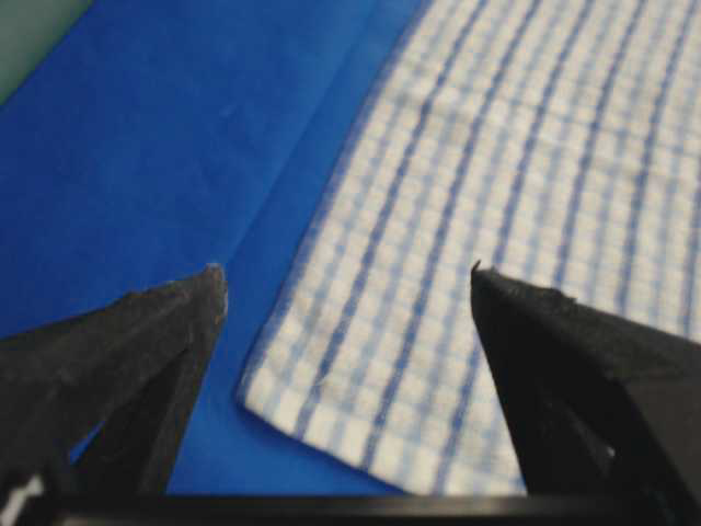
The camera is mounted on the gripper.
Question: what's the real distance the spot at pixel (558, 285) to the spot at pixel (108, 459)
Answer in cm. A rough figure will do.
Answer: 20

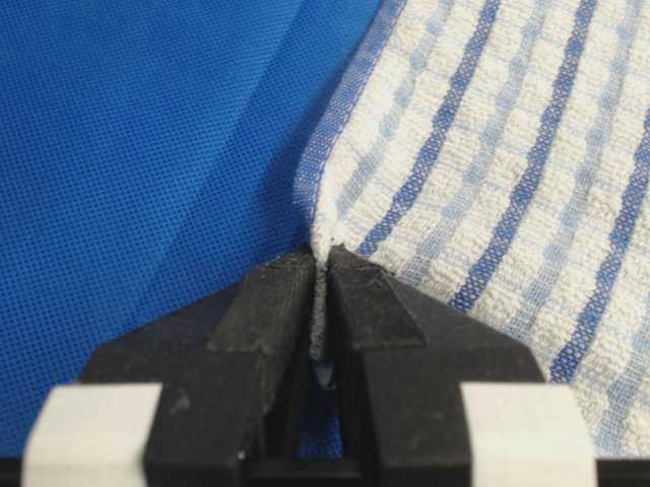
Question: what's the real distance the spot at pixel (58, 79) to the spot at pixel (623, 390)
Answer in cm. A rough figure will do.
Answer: 14

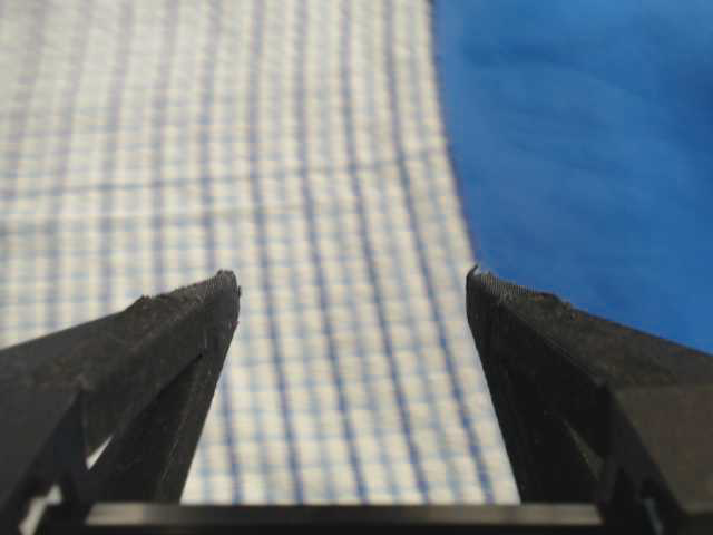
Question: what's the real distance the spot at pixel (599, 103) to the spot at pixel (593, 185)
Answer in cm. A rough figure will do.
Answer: 6

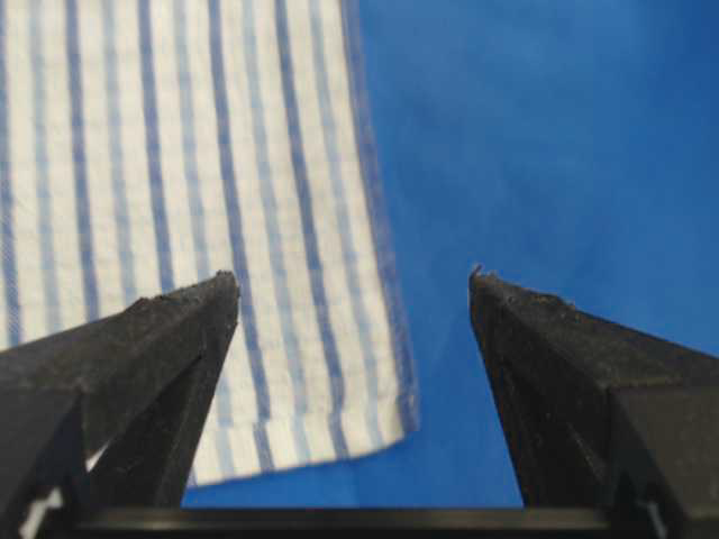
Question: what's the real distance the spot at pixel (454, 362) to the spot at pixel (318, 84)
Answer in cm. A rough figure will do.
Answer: 12

